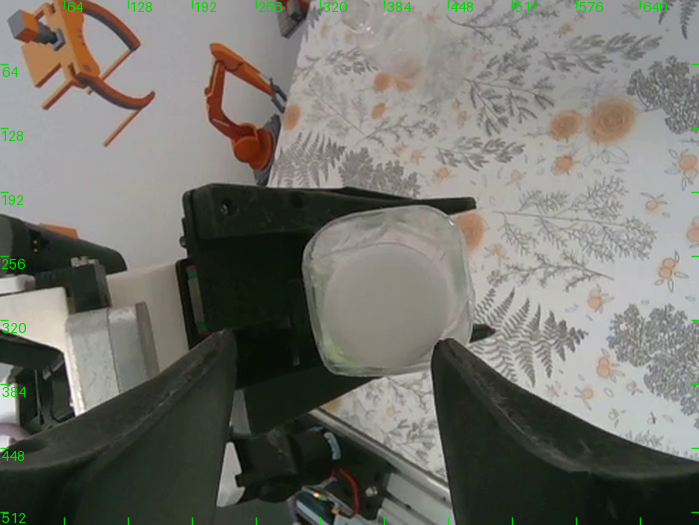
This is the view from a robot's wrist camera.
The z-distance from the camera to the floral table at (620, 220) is 0.49 metres.
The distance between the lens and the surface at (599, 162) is 0.51 metres.
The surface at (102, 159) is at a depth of 0.74 metres.
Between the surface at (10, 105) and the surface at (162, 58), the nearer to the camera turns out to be the surface at (10, 105).
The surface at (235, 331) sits 0.24 metres from the camera.
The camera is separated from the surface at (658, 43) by 0.49 metres.
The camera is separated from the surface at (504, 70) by 0.59 metres.
